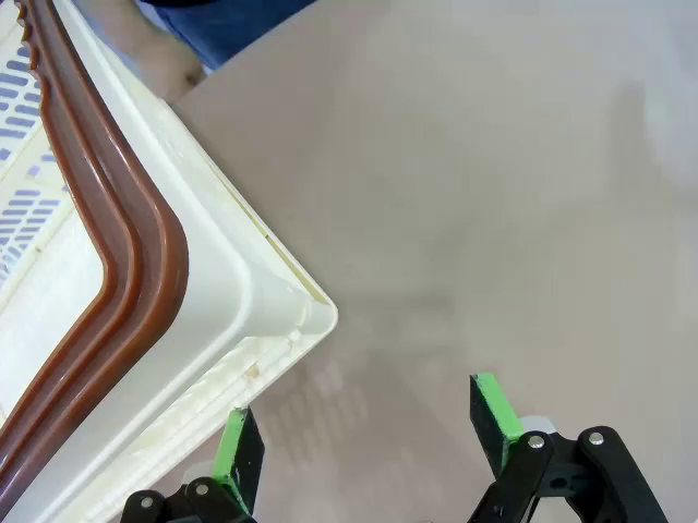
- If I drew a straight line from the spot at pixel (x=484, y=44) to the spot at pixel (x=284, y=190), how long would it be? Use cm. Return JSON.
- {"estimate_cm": 21.0}
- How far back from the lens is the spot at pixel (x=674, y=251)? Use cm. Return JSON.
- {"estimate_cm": 24.3}
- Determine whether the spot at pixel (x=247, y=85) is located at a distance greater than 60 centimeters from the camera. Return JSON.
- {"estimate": false}
